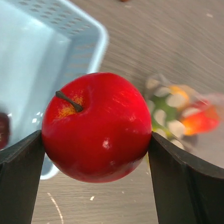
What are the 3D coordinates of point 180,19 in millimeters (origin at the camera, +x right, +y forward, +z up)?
(152, 445, 207)

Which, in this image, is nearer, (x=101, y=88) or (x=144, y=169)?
(x=101, y=88)

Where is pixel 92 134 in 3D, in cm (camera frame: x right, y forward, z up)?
(-1.1, 10.8, -1.3)

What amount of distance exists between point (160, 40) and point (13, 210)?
417 millimetres

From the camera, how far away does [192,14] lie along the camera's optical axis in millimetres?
466

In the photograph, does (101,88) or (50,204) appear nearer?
(101,88)

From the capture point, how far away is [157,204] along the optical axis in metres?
0.120

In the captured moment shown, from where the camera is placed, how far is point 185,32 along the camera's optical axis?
0.461m

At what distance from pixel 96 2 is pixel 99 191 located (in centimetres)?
35.5

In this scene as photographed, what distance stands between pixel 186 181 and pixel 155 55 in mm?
375

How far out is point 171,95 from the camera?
34.7cm

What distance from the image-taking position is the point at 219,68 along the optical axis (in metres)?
0.565

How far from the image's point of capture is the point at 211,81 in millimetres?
556

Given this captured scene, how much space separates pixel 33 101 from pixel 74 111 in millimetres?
198

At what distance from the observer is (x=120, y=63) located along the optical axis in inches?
14.65

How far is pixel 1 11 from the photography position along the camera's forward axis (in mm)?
247

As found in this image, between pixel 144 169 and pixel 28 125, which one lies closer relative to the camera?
pixel 28 125
